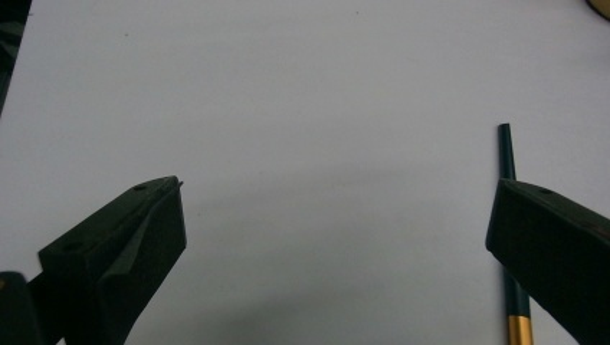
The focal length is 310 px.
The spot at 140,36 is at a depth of 20.1 centimeters.
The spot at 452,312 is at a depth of 12.6 centimeters.
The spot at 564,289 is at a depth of 6.9 centimeters.
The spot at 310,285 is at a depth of 12.8 centimeters.
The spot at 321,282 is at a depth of 12.8 centimeters.
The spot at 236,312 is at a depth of 12.0 centimeters.
